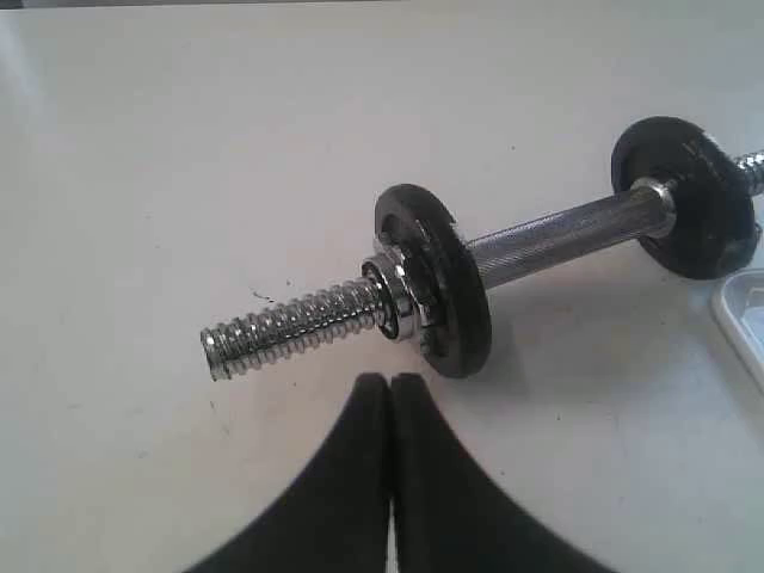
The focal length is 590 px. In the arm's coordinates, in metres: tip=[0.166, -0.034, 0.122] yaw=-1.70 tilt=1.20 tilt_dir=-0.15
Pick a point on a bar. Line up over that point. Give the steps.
Bar: pixel (550, 234)
Going straight down, the gripper lands: below the picture
Gap right in the picture ≈ 0.073 m
Gap up in the picture ≈ 0.127 m
Picture right, in the arm's axes = (cos(yaw), sin(yaw)) = (cos(-1.70), sin(-1.70)) = (-0.129, -0.992)
Picture up, in the arm's axes = (-sin(yaw), cos(yaw)) = (0.992, -0.129)
Move = gap right × picture right + gap up × picture up = 0.073 × (-0.129, -0.992) + 0.127 × (0.992, -0.129) = (0.117, -0.089) m
Goal = tip + move = (0.166, -0.034) + (0.117, -0.089) = (0.283, -0.123) m
Length of the move = √(0.117² + (-0.089)²) = 0.147 m
Already lined up (within 0.02 m)? 0.147 ≥ 0.02, so no
